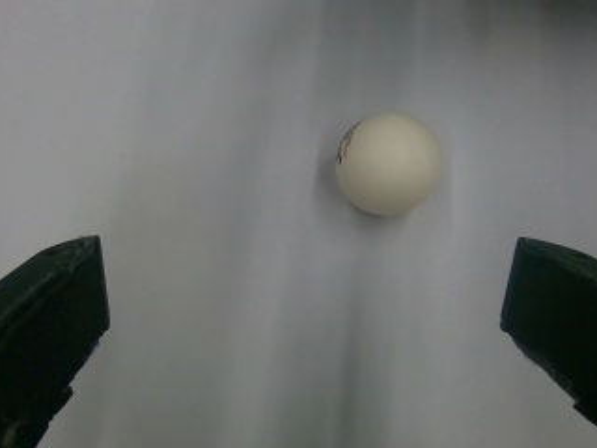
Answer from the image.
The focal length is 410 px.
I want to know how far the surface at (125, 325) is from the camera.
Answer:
17.0 centimeters
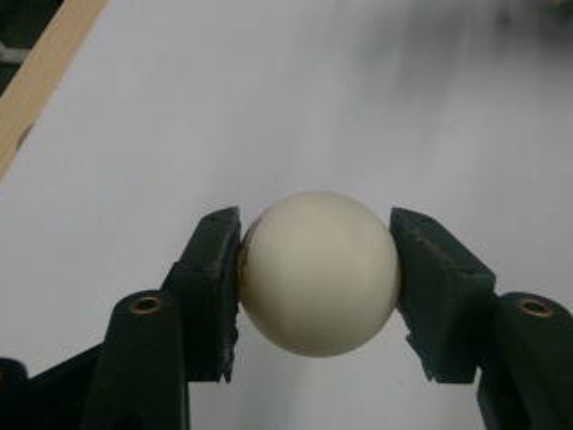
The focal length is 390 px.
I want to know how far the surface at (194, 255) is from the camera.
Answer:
7.9 centimeters
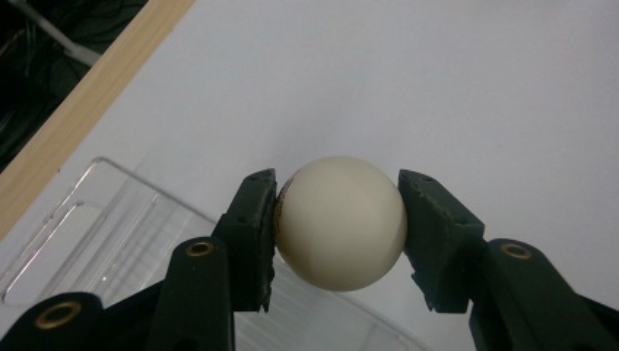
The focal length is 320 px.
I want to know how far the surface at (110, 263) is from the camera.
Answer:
28.5 centimeters
